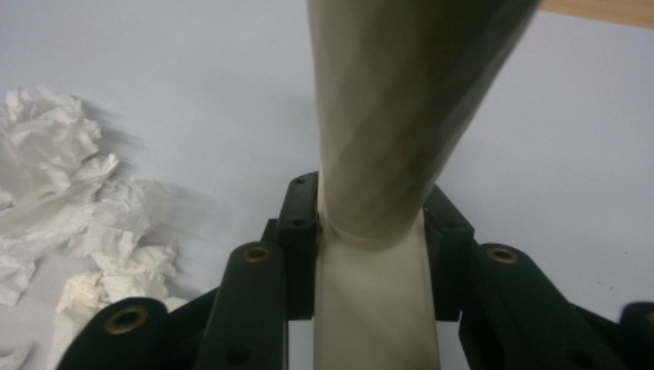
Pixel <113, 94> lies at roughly 223 mm from the camera.
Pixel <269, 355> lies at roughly 49 mm from the camera.
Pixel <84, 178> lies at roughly 178 mm from the camera.
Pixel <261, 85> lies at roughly 225 mm from the camera.
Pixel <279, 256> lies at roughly 73 mm from the camera.
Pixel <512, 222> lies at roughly 176 mm from the camera.
